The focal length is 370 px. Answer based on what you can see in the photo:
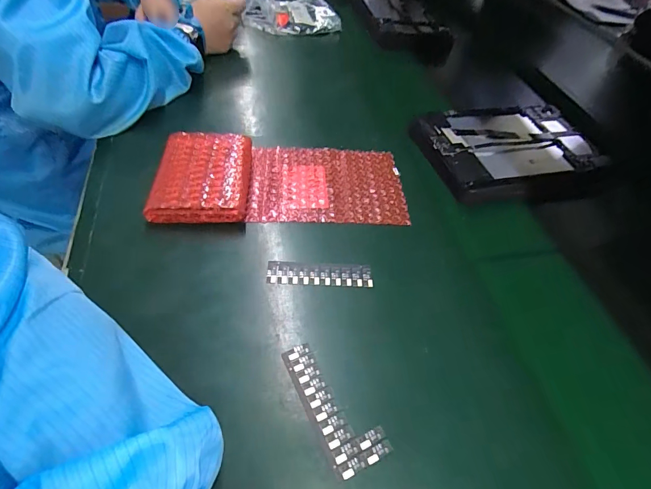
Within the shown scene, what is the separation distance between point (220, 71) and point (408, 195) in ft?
1.308

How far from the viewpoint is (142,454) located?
0.653ft

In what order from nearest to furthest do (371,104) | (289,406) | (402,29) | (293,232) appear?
(289,406), (293,232), (402,29), (371,104)

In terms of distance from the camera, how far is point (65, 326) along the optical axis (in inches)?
9.84

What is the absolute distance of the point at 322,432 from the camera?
0.269 meters

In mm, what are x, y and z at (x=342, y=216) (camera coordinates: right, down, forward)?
(18, -30, 402)

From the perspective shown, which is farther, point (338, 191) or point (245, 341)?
point (338, 191)

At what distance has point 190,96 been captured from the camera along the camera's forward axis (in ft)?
1.842

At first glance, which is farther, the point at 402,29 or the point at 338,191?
the point at 402,29

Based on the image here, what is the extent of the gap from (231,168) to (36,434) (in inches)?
10.97

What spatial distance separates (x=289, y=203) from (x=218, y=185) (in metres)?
0.076

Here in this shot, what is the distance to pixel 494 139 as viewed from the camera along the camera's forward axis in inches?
19.69

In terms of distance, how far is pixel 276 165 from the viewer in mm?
444

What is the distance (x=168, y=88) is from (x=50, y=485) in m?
0.491

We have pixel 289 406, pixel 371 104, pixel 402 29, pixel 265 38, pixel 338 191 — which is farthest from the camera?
pixel 371 104

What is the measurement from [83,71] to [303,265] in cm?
32.0

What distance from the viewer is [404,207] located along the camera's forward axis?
0.416 m

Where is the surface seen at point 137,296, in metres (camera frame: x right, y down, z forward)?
(-0.167, 0.046, 0.330)

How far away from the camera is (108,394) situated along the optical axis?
0.766 ft

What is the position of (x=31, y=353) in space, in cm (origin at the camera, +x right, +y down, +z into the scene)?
(-17.9, 6.7, 22.6)

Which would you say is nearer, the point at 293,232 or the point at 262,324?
the point at 262,324

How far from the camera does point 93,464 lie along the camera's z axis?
0.191 metres
